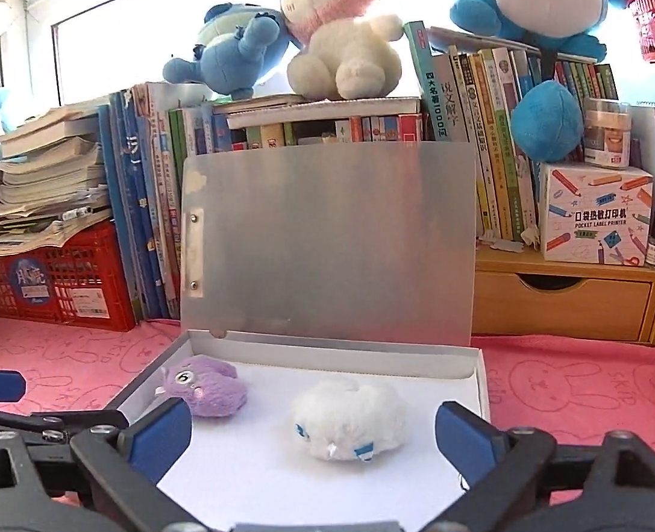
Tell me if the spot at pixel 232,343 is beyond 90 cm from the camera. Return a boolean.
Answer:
False
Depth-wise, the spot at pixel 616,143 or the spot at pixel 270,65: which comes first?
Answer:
The spot at pixel 616,143.
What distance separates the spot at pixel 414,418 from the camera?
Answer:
33.6 cm.
